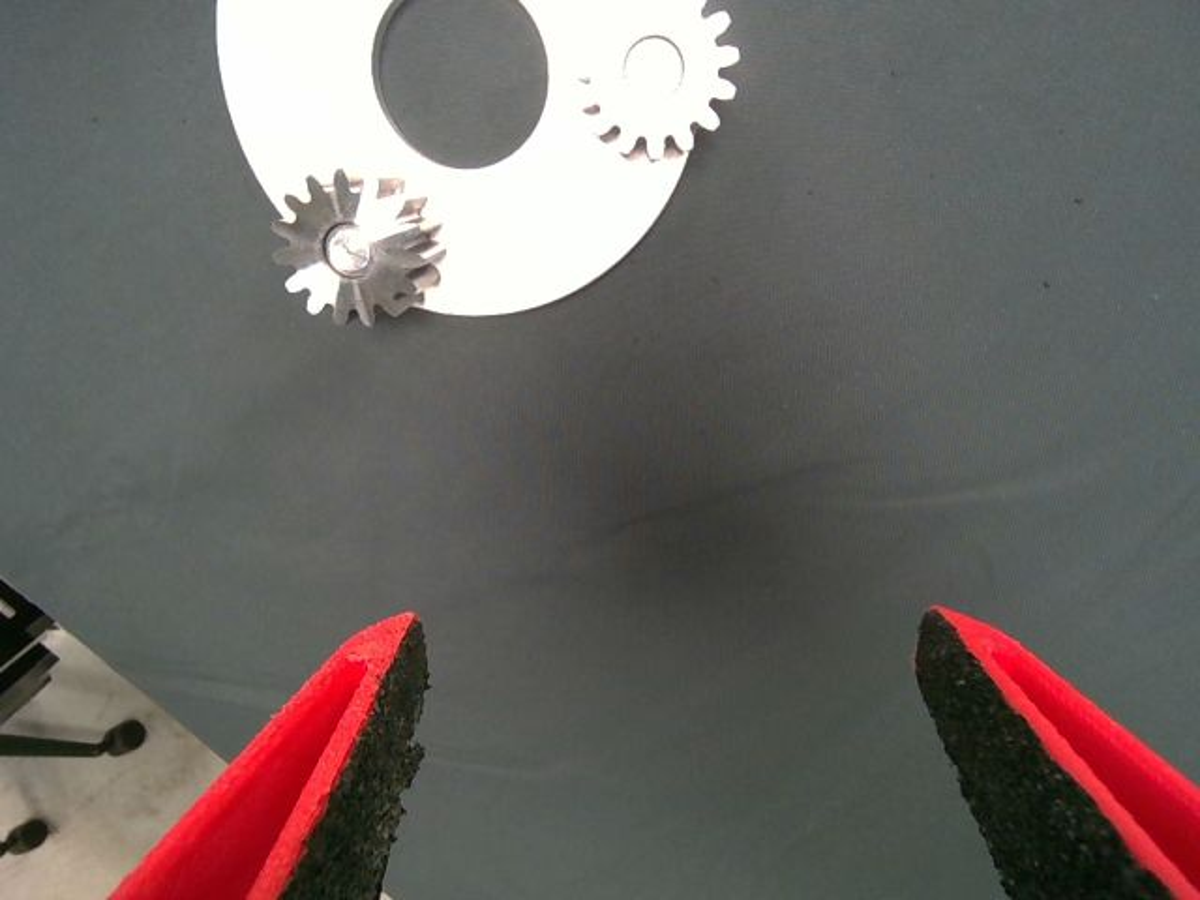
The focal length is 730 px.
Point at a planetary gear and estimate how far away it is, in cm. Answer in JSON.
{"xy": [364, 252], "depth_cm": 19.3}
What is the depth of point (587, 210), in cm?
21.2
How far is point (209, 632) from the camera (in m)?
0.28
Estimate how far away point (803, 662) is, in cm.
28.2
